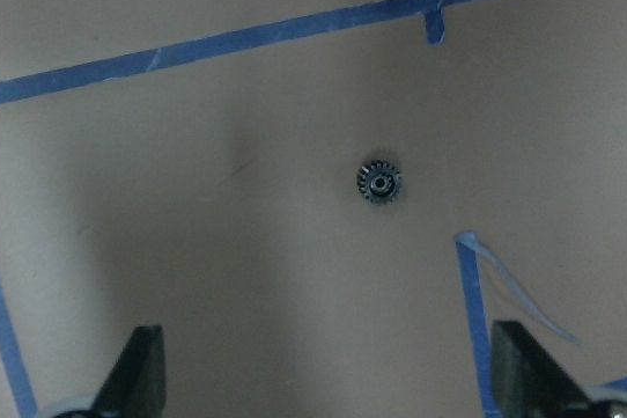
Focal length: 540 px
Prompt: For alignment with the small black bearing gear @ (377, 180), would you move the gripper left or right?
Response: Right

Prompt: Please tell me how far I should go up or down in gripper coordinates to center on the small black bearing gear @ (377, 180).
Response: Up by 0.025 m

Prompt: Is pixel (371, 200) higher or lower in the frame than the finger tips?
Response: Higher

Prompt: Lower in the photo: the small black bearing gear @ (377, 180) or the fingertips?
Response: The fingertips

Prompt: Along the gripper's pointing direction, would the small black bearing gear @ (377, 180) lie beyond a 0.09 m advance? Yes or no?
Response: Yes

